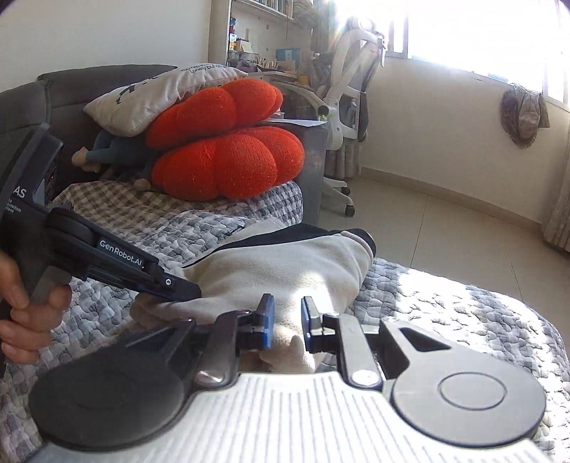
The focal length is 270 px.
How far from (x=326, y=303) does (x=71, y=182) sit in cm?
78.6

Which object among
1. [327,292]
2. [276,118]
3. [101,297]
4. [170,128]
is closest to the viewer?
[327,292]

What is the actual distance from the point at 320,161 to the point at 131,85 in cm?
63.4

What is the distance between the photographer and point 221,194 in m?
0.499

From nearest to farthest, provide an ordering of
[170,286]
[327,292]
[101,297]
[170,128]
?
[170,286]
[327,292]
[101,297]
[170,128]

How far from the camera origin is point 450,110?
1.537 meters

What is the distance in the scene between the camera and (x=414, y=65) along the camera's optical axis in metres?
1.542

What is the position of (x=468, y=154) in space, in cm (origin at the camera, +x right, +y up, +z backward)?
(135.4, 61.6, -158.4)

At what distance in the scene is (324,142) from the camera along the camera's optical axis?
0.804m

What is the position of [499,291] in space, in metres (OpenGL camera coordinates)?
(0.951, -0.247, -0.887)

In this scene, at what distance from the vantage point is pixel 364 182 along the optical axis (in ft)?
6.470

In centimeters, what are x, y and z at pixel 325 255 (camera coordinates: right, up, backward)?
(3.7, -1.9, -26.0)

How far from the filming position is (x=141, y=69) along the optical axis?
0.735 meters

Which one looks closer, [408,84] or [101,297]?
[101,297]

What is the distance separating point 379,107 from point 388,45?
1.776 feet

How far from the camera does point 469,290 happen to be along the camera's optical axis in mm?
293

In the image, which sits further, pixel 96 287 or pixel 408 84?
pixel 408 84

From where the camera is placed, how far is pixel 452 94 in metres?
1.478

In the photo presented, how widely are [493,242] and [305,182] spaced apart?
1.321 meters

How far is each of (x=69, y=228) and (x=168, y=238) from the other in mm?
257

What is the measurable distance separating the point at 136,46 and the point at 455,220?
2.024 metres

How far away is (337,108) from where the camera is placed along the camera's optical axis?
3.637ft
